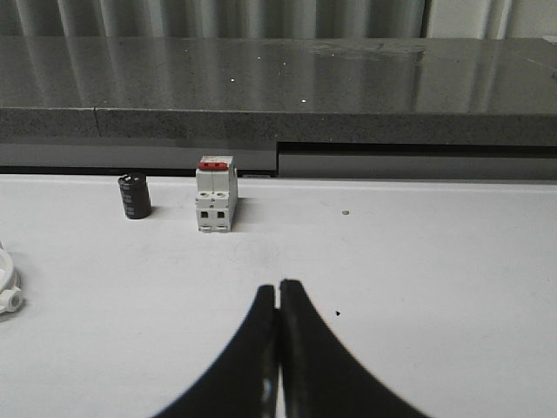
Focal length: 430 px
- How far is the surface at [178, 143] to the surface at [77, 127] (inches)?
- About 5.0 in.
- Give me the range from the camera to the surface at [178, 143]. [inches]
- About 22.4 in.
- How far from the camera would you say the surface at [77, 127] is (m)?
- About 0.555 m.
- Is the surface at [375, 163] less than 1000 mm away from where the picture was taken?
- Yes.
